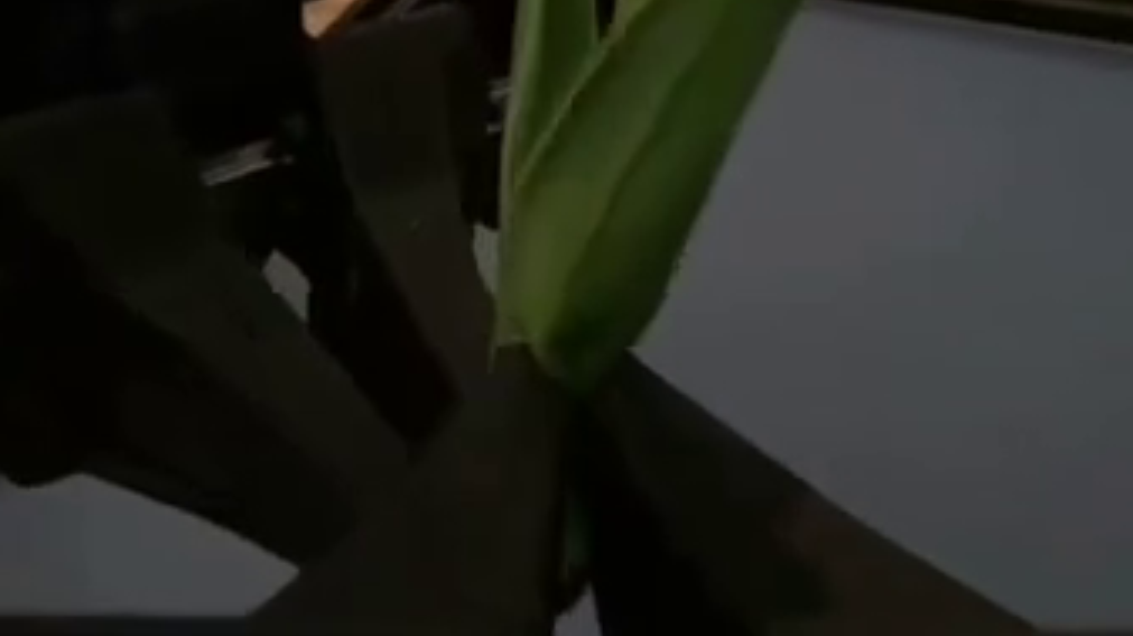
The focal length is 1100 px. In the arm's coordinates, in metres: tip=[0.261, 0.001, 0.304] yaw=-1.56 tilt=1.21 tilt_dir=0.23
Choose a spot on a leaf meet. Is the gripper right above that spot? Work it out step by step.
Leaf meet: at (556, 351)
Spot straight below the gripper: (577, 391)
Error right in the image ≈ 0.003 m
Error up in the image ≈ -0.004 m
Image right, in the arm's axes = (cos(yaw), sin(yaw)) = (cos(-1.56), sin(-1.56)) = (0.011, -1.000)
Image up, in the arm's axes = (-sin(yaw), cos(yaw)) = (1.000, 0.011)
Move = error right · image right + error up · image up = 0.003 · (0.011, -1.000) + (-0.004) · (1.000, 0.011) = (-0.004, -0.003) m
Goal = tip + move = (0.261, 0.001) + (-0.004, -0.003) = (0.257, -0.002) m
Distance to move = √((-0.004)² + (-0.003)²) = 0.005 m
Lined up (within 0.02 m)? 0.005 < 0.02, so yes
